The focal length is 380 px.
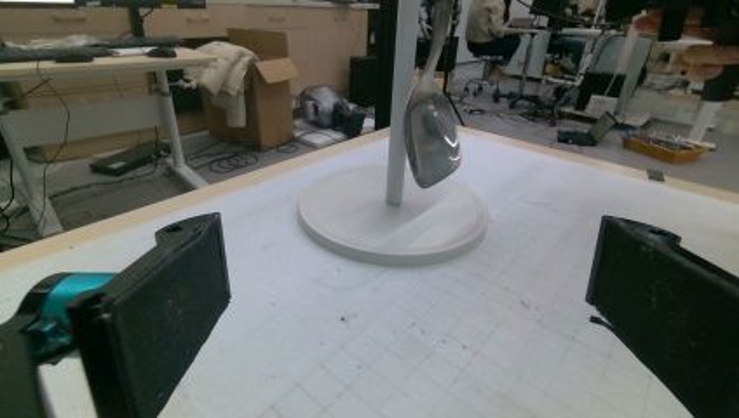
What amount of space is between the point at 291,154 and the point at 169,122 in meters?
0.708

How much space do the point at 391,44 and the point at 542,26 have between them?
9.068 ft

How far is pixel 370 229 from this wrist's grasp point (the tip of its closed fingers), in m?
0.262

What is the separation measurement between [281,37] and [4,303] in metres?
2.301

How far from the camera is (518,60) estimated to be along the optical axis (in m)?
4.053

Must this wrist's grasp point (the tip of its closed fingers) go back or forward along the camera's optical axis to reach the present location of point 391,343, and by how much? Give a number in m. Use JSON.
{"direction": "forward", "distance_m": 0.153}

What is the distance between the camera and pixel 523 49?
399.2cm

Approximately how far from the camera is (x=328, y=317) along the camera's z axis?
285 millimetres

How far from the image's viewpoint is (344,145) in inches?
25.13

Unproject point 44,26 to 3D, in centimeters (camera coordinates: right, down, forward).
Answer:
(-163.5, -91.5, 188.9)

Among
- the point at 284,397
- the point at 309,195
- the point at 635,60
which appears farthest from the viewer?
the point at 635,60

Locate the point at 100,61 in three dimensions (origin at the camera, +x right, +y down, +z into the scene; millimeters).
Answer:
(-915, -500, 1272)

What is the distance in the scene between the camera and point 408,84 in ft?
1.195

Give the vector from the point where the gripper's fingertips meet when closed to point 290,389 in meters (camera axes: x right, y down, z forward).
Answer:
(-0.059, 0.104, 0.119)

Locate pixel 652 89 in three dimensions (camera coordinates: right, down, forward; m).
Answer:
(2.786, -1.178, 3.696)

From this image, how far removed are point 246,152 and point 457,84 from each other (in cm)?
267.8

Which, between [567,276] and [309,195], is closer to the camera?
[567,276]

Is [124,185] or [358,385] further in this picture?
[124,185]

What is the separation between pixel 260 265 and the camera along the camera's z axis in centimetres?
33.9

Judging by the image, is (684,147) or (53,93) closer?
(53,93)

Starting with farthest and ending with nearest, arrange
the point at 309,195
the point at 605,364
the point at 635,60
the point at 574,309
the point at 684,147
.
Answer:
the point at 635,60, the point at 684,147, the point at 309,195, the point at 574,309, the point at 605,364

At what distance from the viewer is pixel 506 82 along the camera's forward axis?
4.133m

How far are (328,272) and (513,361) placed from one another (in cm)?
16.2

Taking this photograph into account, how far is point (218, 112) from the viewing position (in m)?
2.393

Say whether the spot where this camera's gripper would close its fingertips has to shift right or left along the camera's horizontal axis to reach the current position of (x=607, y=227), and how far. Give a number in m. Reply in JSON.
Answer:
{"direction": "right", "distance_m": 0.044}

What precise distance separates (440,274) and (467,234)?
0.063 meters

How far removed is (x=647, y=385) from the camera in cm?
24.2
